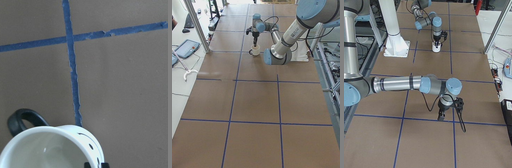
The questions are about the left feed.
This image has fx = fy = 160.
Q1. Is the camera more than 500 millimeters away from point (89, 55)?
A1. no

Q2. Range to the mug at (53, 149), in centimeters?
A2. 20.8

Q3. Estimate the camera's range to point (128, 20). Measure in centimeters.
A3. 22.3

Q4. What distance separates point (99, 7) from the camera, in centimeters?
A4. 22.7

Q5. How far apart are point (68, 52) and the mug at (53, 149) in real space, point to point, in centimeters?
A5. 13.2

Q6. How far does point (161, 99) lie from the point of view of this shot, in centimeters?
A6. 21.6

